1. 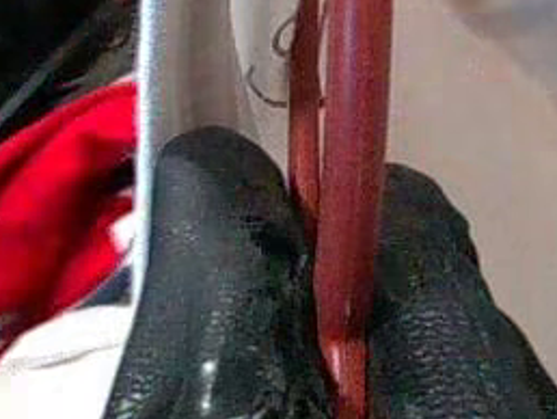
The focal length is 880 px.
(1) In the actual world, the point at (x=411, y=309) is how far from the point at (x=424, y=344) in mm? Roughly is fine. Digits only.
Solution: 3
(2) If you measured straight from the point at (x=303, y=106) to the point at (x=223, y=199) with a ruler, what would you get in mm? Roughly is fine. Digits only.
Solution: 28
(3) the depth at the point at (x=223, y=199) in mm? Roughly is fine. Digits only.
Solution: 76
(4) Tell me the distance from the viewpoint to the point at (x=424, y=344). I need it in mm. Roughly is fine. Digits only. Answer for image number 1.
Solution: 65
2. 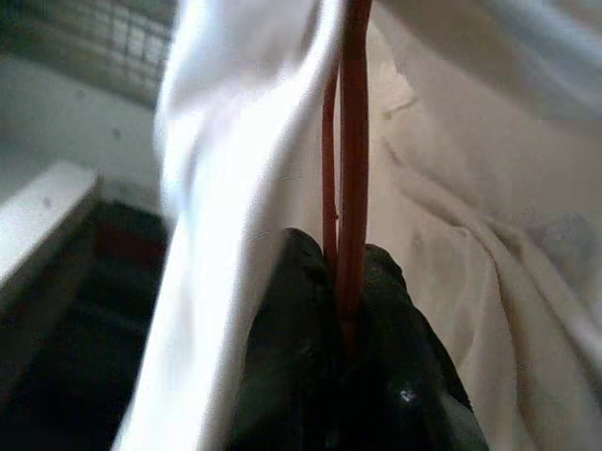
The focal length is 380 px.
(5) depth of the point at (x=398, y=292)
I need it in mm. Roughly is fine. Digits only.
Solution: 70
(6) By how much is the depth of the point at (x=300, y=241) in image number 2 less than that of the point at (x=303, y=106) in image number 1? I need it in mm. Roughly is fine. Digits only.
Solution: 24
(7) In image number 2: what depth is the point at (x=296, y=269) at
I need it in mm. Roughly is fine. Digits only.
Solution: 70
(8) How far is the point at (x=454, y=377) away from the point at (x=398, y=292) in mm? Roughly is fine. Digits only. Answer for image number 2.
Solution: 17
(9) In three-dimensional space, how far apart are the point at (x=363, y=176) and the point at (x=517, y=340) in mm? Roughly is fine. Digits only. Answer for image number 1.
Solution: 18
